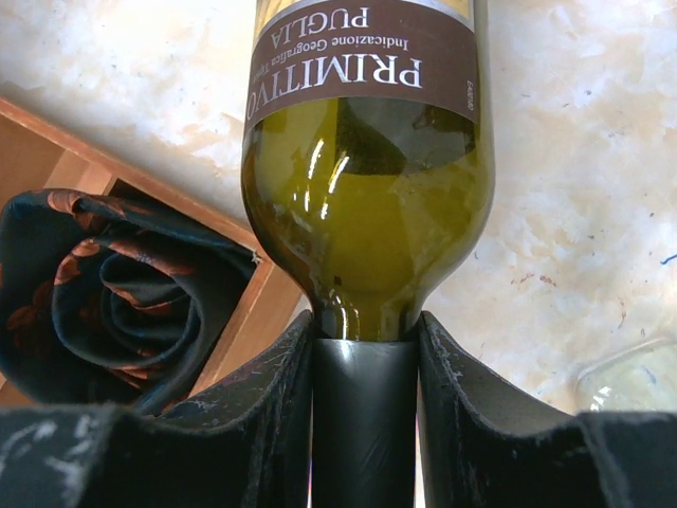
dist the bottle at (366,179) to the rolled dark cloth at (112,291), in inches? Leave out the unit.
6.2
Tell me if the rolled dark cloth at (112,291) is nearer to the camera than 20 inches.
Yes
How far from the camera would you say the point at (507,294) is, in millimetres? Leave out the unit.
210
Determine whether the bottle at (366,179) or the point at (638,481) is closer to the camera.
point at (638,481)
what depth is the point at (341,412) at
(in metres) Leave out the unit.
0.109
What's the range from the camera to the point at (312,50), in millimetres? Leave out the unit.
109
